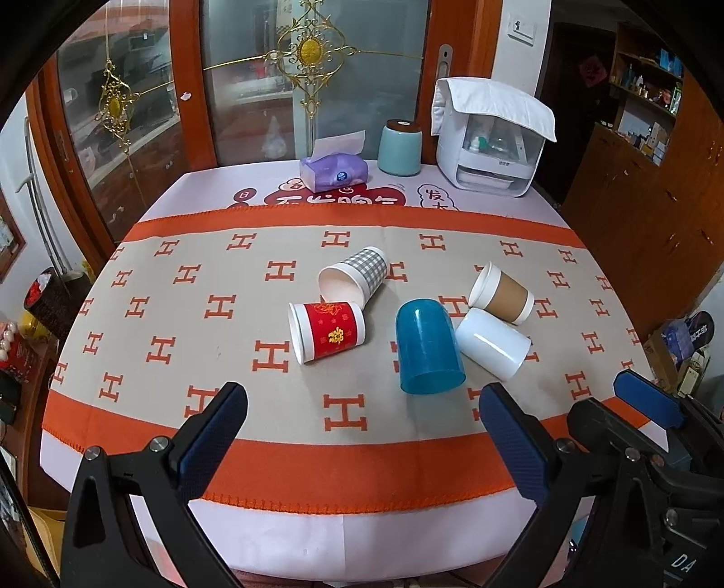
(1) Counting objects from the left edge of the photo, would the purple tissue pack at (338,170) be counted before the brown-sleeved paper cup at (496,292)?
Solution: yes
(2) Suppose the image is mirrored top-to-bottom; is the translucent blue plastic cup at (428,354) then positioned higher in it than the purple tissue pack at (338,170)?
Solution: yes
(3) If this scene were split into depth-ordered layers for compositing, would the layer for the red paper cup at (322,329) sit below the layer for the purple tissue pack at (338,170)?
Solution: no
(4) Suppose the brown-sleeved paper cup at (496,292) gets nudged to the left in the picture; would it end up more centred?
Solution: yes
(5) Would a robot that believes the purple tissue pack at (338,170) is further right than the glossy white cup at (486,339) in this view be mistaken?
Solution: yes
